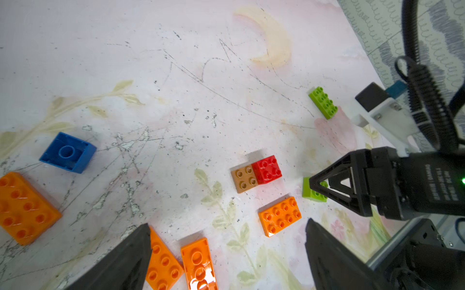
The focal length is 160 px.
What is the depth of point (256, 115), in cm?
28.9
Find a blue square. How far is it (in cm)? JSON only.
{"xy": [68, 153], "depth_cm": 17.9}
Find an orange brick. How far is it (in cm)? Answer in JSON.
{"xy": [283, 213], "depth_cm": 24.3}
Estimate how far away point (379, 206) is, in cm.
16.3
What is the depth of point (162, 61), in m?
0.26
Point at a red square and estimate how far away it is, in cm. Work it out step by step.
Position in the image: (267, 171)
Opposite edges: (255, 175), (278, 165)
Size in pixels = sqrt((278 - 255)**2 + (175 - 165)**2) = 25 px
Actual size ~ 3.6 cm
Depth = focal length * actual size / size in pixels = 160 * 3.6 / 25 = 23.0 cm
